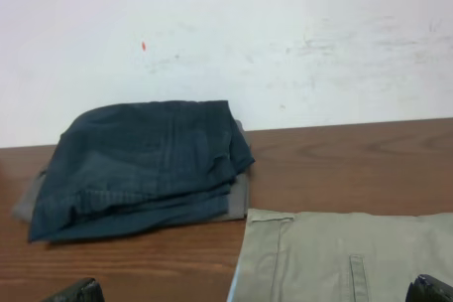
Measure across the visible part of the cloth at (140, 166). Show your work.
Physical size ≈ 26.0 cm
Edge pixels: (44, 179), (250, 153)
Size in the image = √((250 − 44)² + (179 − 153)²) = 208 px
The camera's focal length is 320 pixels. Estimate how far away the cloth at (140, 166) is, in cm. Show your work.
Distance from the camera = focal length × physical size / size in the image = 320 × 26.0 / 208 = 40.0 cm
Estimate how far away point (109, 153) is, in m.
0.434
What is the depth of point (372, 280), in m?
0.300
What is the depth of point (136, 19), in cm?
50.2
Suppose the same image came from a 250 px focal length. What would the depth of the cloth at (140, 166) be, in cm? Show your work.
Distance from the camera = focal length × physical size / size in the image = 250 × 26.0 / 208 = 31.2 cm
